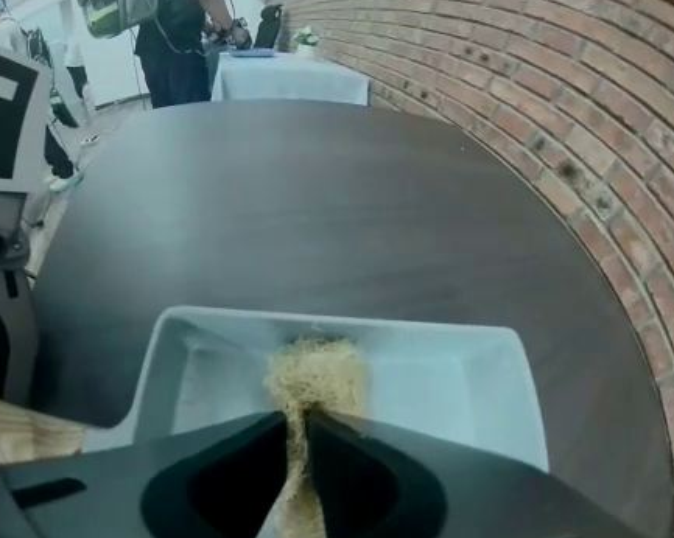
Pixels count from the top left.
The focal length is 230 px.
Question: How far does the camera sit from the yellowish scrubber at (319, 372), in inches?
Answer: Estimated at 4.4 inches.

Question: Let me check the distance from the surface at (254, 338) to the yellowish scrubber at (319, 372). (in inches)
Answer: Somewhere around 1.5 inches.

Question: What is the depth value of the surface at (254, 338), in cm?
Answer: About 11.4 centimetres from the camera.

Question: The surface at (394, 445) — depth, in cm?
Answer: It's roughly 6.8 centimetres from the lens.

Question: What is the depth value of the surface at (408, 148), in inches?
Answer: Depth: 14.6 inches.

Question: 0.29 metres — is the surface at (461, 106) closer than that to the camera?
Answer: no

